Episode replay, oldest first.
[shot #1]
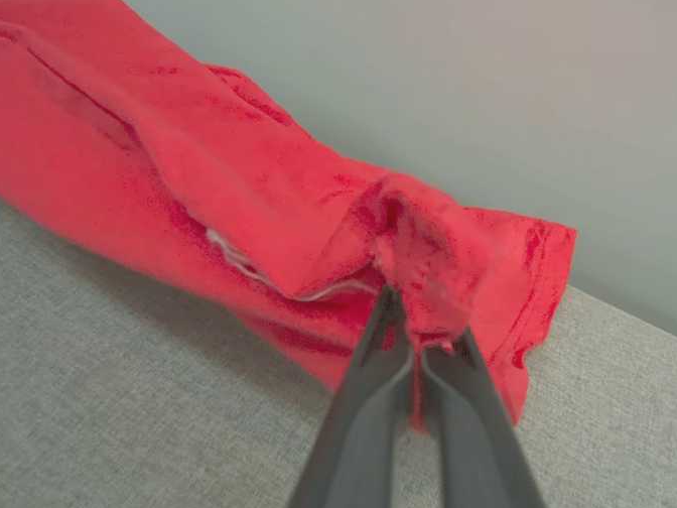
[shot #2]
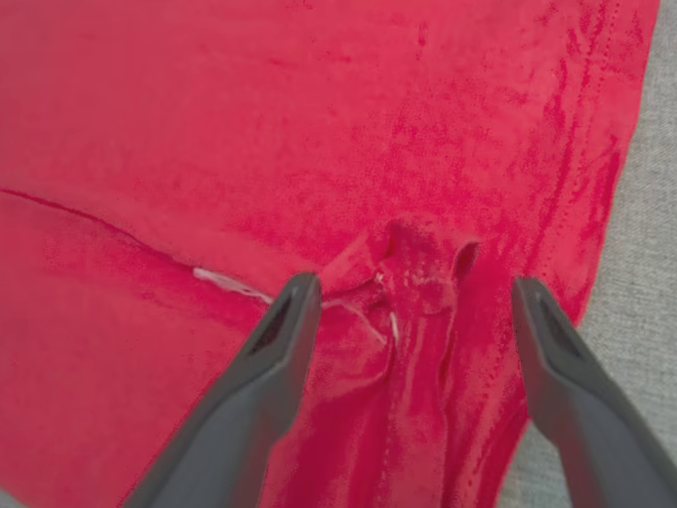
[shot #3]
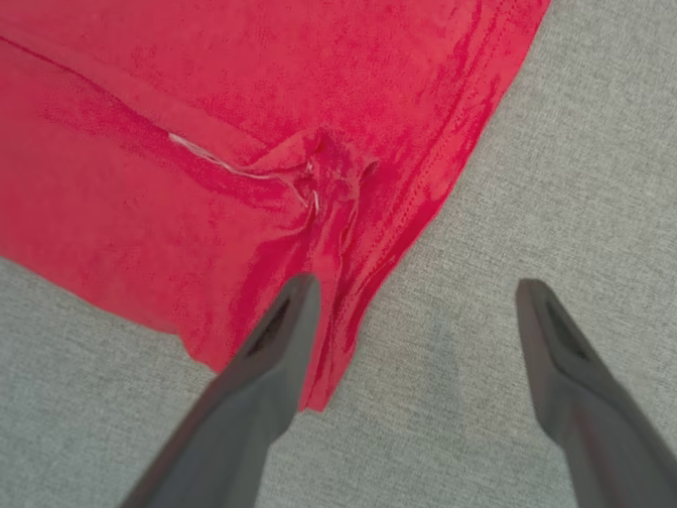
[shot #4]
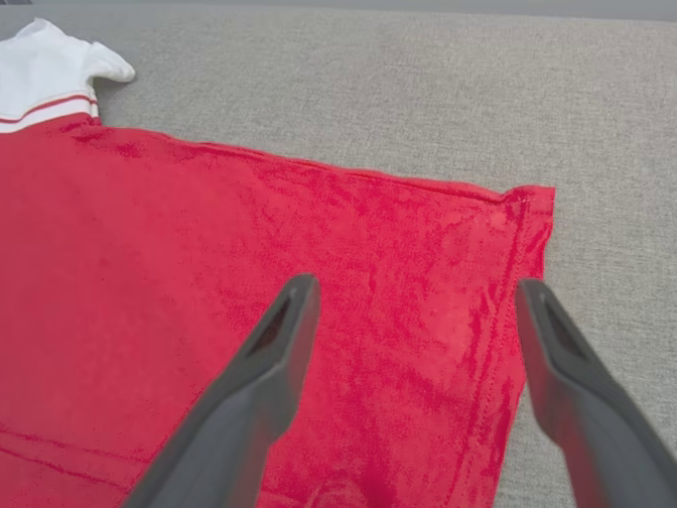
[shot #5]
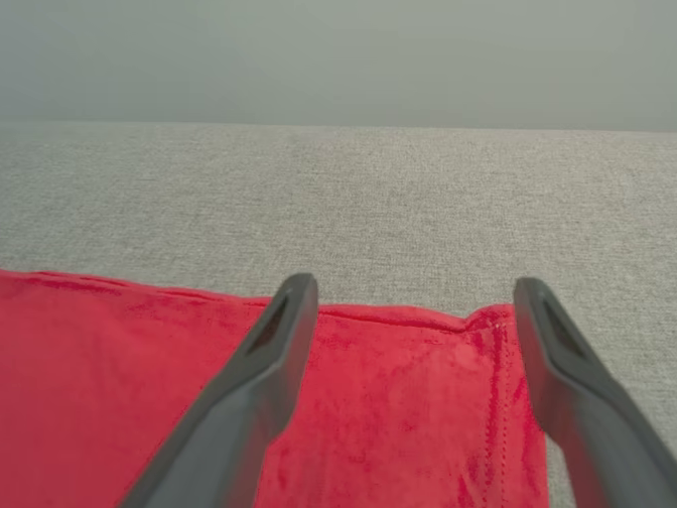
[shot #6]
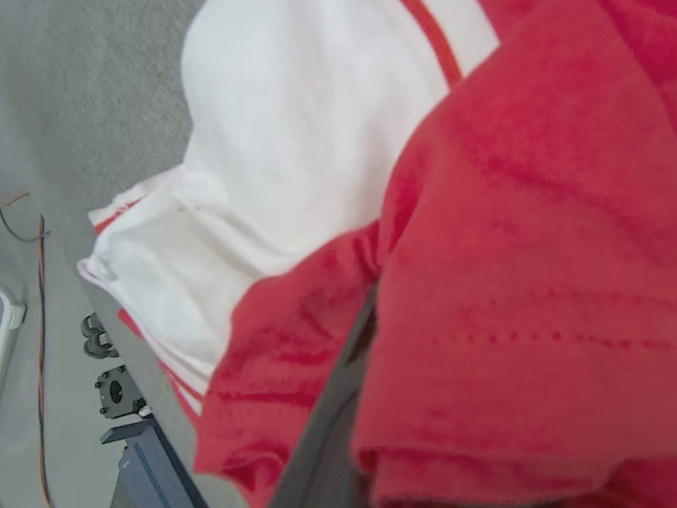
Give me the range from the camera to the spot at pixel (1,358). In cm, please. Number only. 103.6
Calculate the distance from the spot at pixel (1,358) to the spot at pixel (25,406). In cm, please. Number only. 10.7
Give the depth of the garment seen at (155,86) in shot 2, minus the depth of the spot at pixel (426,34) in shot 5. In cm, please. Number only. -23.5
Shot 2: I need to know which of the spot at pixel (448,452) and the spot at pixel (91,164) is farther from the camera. spot at pixel (91,164)
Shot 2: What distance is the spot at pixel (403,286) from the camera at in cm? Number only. 12.5
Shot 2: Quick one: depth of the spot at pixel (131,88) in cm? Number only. 18.4
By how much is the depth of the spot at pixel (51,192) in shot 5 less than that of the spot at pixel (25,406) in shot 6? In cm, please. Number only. 76.3
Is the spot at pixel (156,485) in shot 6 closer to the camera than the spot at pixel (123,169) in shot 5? no
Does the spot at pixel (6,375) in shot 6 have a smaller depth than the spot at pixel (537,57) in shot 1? no
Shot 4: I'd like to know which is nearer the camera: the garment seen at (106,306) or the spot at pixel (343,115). garment seen at (106,306)
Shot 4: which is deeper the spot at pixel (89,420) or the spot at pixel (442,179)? spot at pixel (442,179)
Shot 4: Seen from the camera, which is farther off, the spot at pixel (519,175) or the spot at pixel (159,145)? spot at pixel (159,145)
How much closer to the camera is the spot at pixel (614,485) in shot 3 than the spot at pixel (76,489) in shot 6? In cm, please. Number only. 84.8
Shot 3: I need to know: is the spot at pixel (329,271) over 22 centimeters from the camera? no
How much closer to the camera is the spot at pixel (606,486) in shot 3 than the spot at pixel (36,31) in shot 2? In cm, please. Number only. 15.0
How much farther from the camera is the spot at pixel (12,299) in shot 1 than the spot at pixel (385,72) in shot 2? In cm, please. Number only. 5.7
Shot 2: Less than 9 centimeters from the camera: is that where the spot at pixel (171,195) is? no
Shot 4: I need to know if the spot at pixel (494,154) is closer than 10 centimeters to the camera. no
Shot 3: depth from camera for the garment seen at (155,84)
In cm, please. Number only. 18.8
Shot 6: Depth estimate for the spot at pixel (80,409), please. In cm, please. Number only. 89.3
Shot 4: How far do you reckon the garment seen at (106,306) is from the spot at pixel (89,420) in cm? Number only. 5.0
